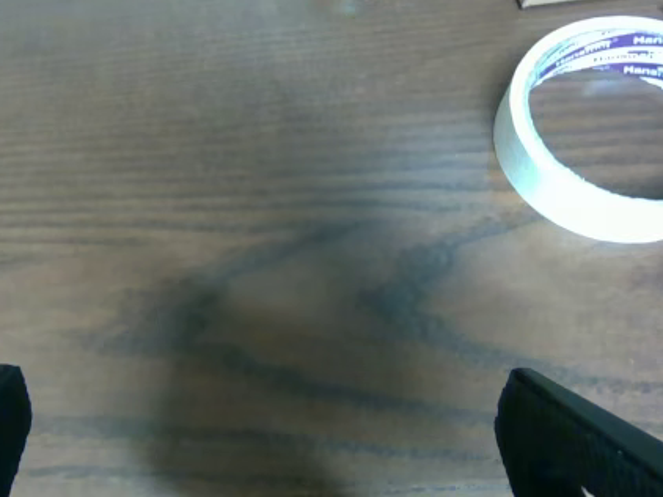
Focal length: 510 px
The Euclidean distance from the gripper fingertips to the white tape roll at pixel (643,47) is 8.7 inches.
